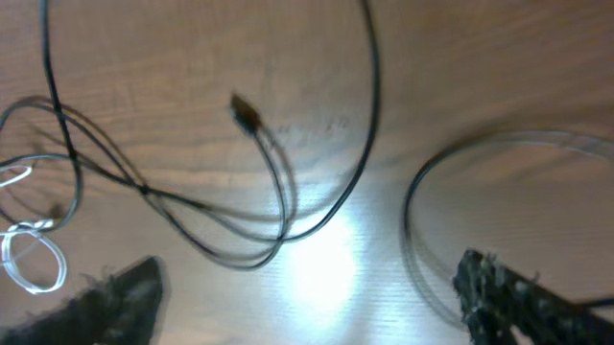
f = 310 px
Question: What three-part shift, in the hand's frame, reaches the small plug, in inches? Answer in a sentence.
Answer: Move the gripper 2.0 inches to the left, 0.2 inches up and 7.4 inches forward.

